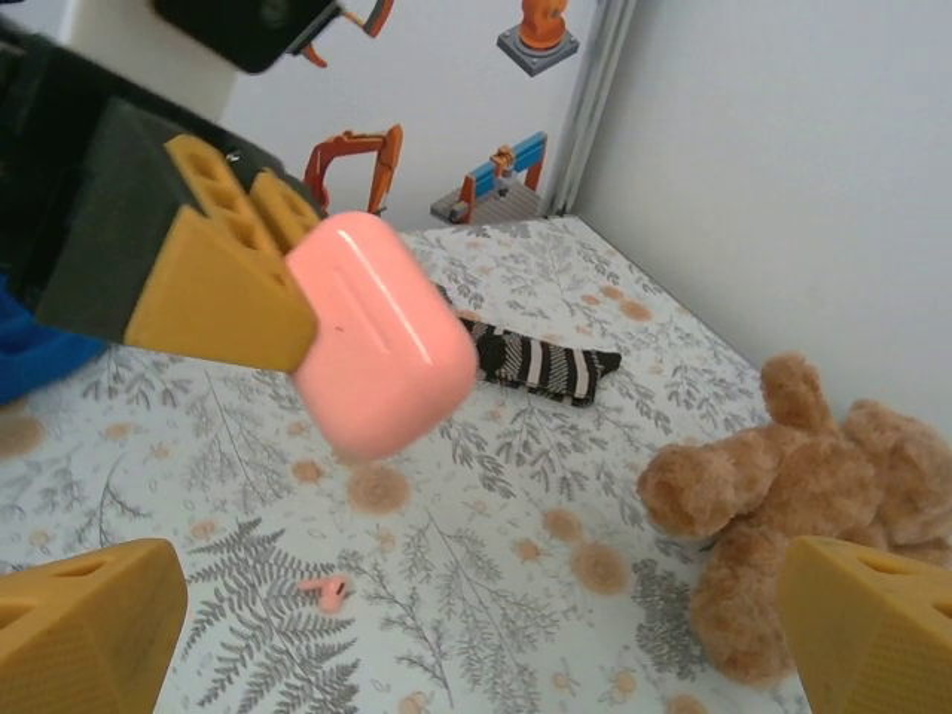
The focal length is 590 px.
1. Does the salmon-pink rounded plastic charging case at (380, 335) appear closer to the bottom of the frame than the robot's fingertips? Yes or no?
No.
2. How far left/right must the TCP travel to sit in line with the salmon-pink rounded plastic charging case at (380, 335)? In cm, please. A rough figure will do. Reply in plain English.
Compared with the fingertips, the salmon-pink rounded plastic charging case at (380, 335) sits off to the side by 2 cm left.
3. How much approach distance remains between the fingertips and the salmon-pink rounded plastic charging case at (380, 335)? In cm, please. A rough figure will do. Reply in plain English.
The gripper's remaining advance to be level with the salmon-pink rounded plastic charging case at (380, 335) is 6 cm.
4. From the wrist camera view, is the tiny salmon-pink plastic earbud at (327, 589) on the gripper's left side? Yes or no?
yes
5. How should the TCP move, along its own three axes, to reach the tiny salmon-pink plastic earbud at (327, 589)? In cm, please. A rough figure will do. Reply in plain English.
The fingertips will meet the tiny salmon-pink plastic earbud at (327, 589) after a gripper-frame move of 9 cm left, 22 cm down and 20 cm forward.
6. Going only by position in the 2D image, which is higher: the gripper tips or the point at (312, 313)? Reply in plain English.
The point at (312, 313) is higher in the 2D image.
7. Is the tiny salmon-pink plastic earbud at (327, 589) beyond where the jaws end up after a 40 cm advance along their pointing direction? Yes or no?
no
